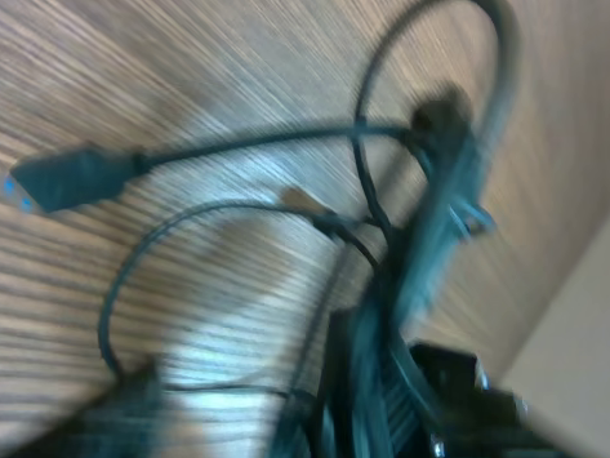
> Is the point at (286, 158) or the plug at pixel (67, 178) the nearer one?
the plug at pixel (67, 178)
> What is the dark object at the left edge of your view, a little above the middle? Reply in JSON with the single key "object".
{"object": "cable connector"}
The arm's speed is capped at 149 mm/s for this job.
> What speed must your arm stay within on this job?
149 mm/s
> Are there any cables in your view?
Yes, several dark cables are in view.
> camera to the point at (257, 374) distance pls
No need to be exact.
around 28 cm
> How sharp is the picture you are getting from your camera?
Blurry, especially toward the right and bottom
